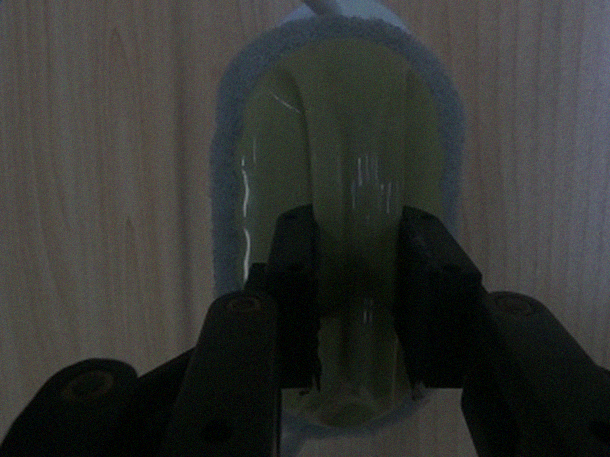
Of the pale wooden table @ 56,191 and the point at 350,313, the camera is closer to the point at 350,313.
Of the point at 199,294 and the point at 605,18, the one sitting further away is the point at 199,294.
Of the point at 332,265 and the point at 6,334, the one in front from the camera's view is the point at 332,265.
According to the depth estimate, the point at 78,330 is 0.256 m from the camera.
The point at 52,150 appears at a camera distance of 0.243 m.
